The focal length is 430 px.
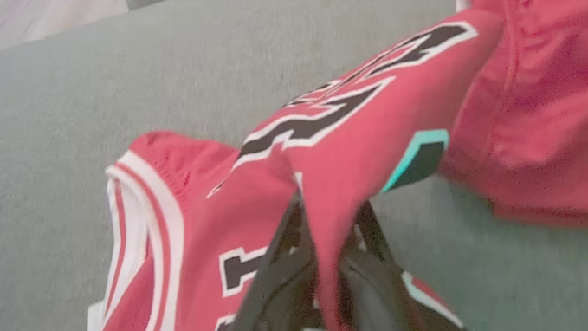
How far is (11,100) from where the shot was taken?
1.262 feet

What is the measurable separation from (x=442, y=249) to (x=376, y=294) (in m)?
0.13

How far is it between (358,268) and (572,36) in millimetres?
150

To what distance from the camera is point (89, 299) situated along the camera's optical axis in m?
0.23

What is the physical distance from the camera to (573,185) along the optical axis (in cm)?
15.6

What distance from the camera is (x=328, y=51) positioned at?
277 millimetres

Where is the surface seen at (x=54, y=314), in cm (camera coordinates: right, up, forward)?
(-12.9, -8.1, 23.6)

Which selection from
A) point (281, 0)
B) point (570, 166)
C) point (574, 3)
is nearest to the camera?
point (570, 166)

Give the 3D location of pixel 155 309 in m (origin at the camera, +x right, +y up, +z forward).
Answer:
(-0.058, -0.060, 0.182)

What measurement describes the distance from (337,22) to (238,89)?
0.08 m

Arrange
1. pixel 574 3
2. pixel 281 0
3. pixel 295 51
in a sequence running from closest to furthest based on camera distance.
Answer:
pixel 574 3 → pixel 295 51 → pixel 281 0

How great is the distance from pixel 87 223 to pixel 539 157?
0.24 meters

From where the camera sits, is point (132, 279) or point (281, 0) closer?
point (132, 279)

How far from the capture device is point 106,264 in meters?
0.24

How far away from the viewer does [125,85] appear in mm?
331

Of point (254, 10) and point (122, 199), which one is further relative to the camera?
point (254, 10)

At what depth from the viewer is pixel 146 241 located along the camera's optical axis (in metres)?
0.21

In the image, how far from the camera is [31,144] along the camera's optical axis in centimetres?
32.9

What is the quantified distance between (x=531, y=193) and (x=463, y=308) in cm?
5.4

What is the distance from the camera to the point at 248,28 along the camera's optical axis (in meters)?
0.32

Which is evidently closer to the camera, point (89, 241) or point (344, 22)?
point (89, 241)

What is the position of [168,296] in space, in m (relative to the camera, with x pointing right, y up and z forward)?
(-0.052, -0.054, 0.180)

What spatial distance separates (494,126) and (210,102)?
18.1 centimetres
